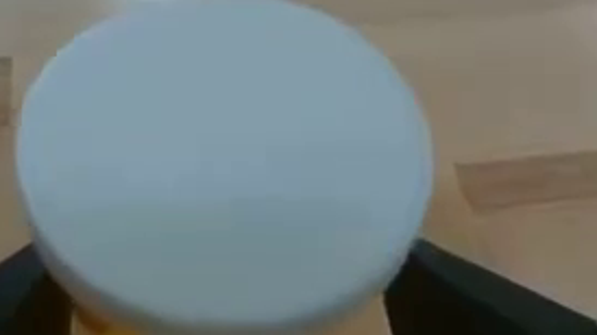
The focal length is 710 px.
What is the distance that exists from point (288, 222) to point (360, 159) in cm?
1.1

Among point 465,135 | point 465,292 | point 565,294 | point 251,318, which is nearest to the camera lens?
point 251,318

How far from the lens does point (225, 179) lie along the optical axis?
7.1 cm

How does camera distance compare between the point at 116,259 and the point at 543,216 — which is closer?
the point at 116,259

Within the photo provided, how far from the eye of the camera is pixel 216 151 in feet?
0.238

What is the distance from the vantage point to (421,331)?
0.098 meters

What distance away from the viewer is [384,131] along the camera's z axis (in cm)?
7.7

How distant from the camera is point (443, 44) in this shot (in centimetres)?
18.4

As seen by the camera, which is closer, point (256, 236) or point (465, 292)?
point (256, 236)

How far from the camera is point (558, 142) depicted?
0.170m

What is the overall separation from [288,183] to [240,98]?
0.036 ft

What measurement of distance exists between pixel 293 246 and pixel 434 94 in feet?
0.370

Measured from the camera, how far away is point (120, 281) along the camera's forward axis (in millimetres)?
64

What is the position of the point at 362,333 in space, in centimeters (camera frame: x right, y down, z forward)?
(1.1, 3.1, 13.8)

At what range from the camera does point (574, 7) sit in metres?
0.197

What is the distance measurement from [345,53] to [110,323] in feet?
0.128

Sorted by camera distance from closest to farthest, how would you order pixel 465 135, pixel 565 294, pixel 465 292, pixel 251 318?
pixel 251 318 → pixel 465 292 → pixel 565 294 → pixel 465 135

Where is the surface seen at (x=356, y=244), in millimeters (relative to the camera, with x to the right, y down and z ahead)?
(5, 7, 70)

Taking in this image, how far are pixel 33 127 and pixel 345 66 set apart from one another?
3.5 cm

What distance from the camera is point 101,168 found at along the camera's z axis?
7.0cm

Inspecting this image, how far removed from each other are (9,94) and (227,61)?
0.101 metres

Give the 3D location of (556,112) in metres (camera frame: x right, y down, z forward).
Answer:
(0.058, -0.013, 0.176)

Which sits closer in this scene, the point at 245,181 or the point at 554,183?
the point at 245,181
